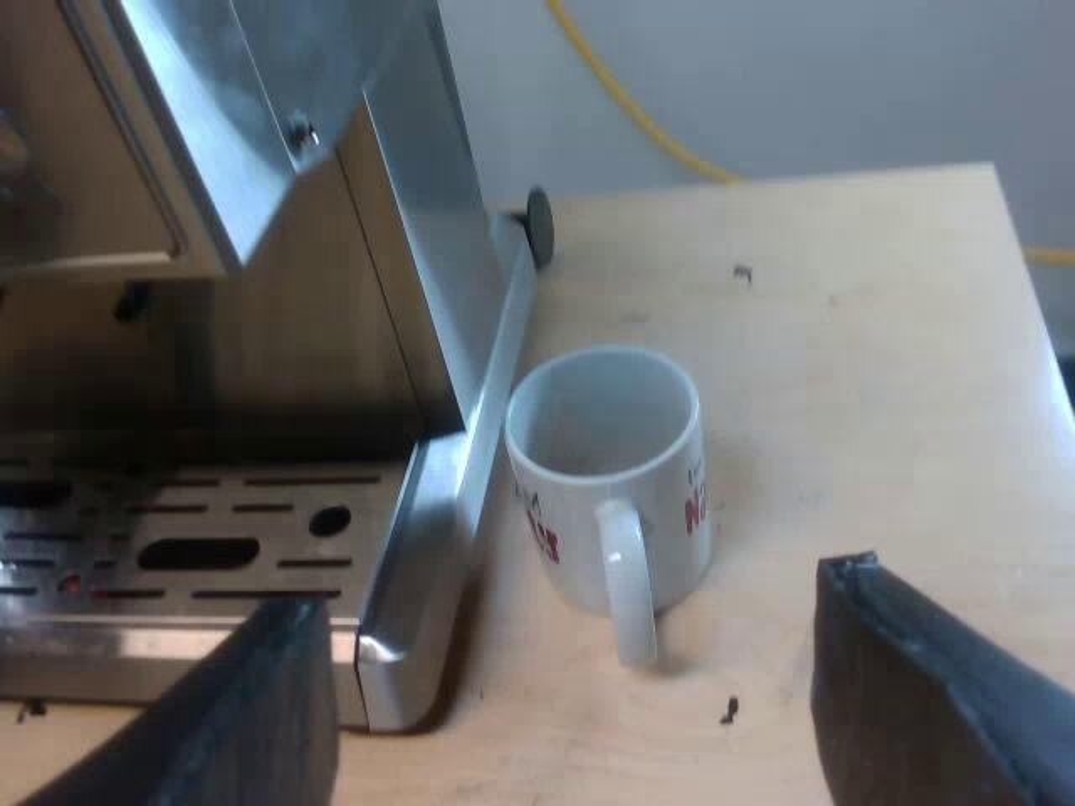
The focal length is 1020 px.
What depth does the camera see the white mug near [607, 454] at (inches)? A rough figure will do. 19 in
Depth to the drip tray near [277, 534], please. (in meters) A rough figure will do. 0.45 m
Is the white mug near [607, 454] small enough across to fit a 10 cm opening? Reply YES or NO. YES
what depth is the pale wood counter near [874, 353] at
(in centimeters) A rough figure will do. 56 cm
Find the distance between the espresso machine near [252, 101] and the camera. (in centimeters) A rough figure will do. 31 cm
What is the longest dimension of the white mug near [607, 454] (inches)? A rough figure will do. 5 in
